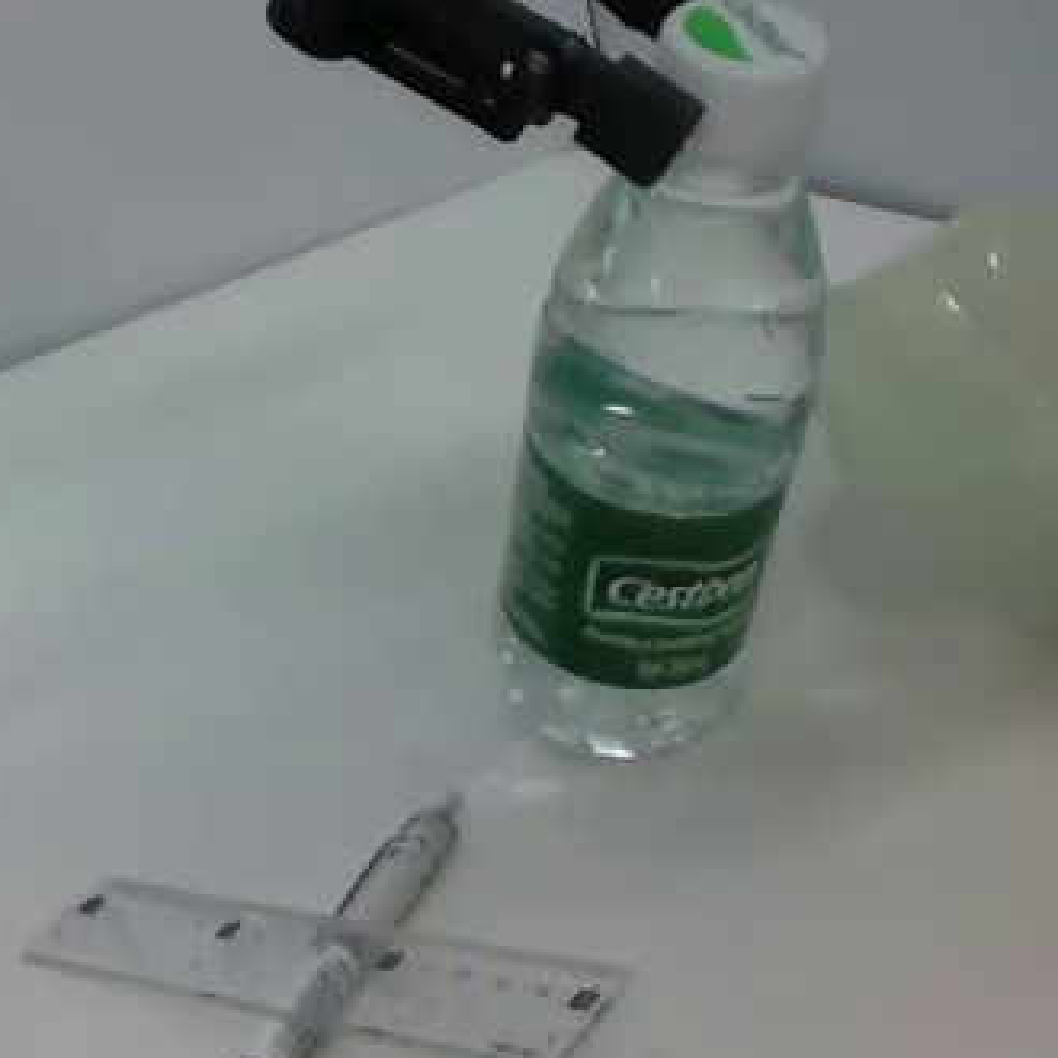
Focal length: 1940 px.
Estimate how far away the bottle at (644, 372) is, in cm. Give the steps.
True span ≈ 5.7 cm
Edges: (537, 348), (810, 409)
Span in pixels = √((810 − 537)² + (409 − 348)²) = 280 px
Distance from the camera = focal length × true span / span in pixels = 1940 × 5.7 / 280 = 39.5 cm
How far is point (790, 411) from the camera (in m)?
0.392
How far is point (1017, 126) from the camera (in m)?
0.675
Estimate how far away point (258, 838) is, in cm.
46.8
